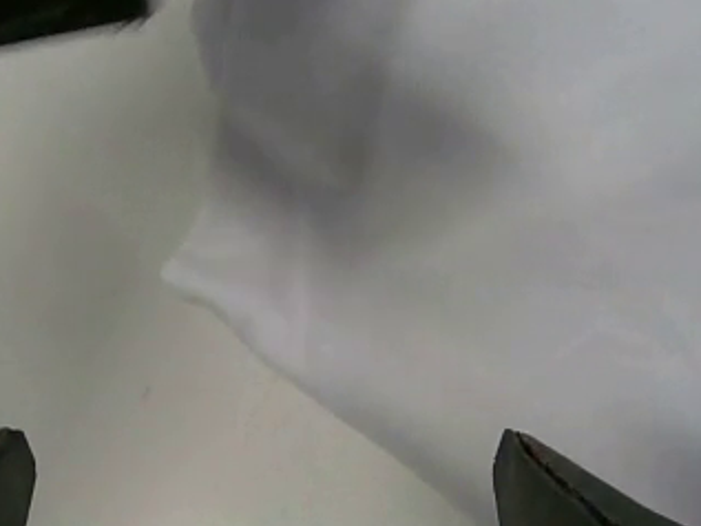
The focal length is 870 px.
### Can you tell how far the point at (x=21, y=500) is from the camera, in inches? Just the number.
5.5

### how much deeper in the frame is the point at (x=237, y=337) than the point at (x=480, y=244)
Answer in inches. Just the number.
2.8

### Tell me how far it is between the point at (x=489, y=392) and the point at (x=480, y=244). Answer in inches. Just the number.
1.7

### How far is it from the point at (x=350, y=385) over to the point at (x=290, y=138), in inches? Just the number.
3.5

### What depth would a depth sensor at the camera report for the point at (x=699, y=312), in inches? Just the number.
8.4

